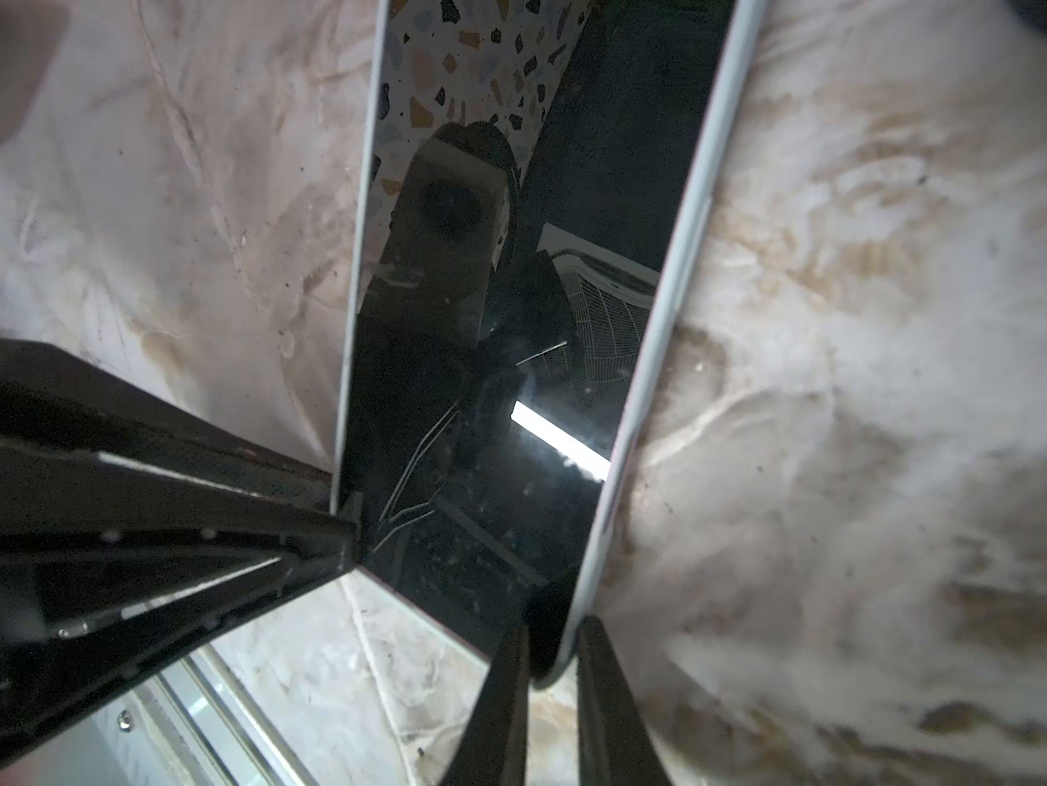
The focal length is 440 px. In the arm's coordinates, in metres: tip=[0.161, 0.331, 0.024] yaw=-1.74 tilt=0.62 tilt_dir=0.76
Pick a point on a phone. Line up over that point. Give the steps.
Phone: at (552, 117)
Going straight down, the gripper lands at: (553, 637)
Offset right in the image ~ -0.001 m
Offset up in the image ~ 0.100 m
Image right, in the arm's axes = (cos(yaw), sin(yaw)) = (cos(-1.74), sin(-1.74)) = (-0.168, -0.986)
Image up, in the arm's axes = (-sin(yaw), cos(yaw)) = (0.986, -0.168)
Move = offset right * image right + offset up * image up = -0.001 * (-0.168, -0.986) + 0.100 * (0.986, -0.168) = (0.099, -0.016) m
New position = tip + move = (0.161, 0.331) + (0.099, -0.016) = (0.260, 0.315) m
Length of the move = sqrt(0.099**2 + (-0.016)**2) = 0.100 m
Lined up to begin with (within 0.02 m)? 0.100 >= 0.02, so no
